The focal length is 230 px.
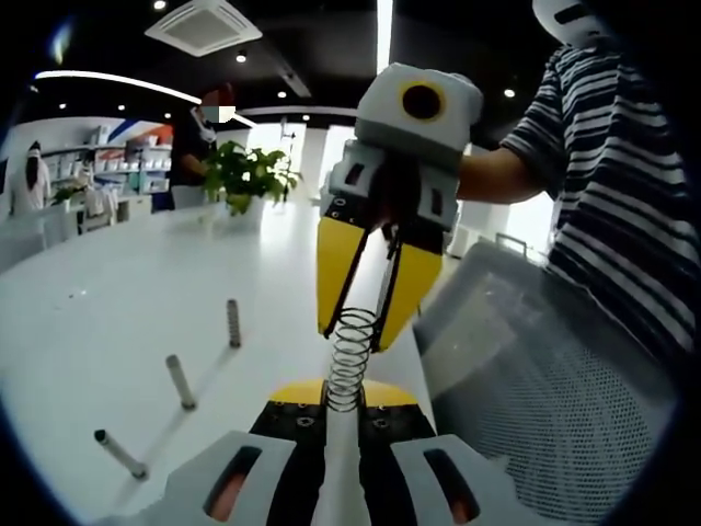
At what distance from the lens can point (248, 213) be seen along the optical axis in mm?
727

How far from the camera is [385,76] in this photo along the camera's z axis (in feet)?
0.337

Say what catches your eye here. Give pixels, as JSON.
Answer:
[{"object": "coil spring", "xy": [351, 361]}]

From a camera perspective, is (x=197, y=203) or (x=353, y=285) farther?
(x=197, y=203)

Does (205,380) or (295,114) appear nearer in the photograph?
(205,380)

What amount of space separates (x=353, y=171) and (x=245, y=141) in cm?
578.0

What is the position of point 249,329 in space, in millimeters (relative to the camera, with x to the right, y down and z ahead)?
(-126, 74, 274)

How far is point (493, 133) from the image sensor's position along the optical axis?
3.062m

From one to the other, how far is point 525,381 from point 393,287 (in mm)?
202

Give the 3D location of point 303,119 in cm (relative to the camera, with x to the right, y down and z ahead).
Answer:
(-93.2, -329.7, 420.1)

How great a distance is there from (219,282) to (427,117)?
1.316ft

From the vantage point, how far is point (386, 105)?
0.380 ft

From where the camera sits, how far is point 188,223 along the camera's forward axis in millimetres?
781

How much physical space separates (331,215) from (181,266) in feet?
1.501

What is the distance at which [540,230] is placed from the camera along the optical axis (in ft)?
9.215

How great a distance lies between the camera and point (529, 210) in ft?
9.893

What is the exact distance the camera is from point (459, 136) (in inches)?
4.68

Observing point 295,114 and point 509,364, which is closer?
point 509,364
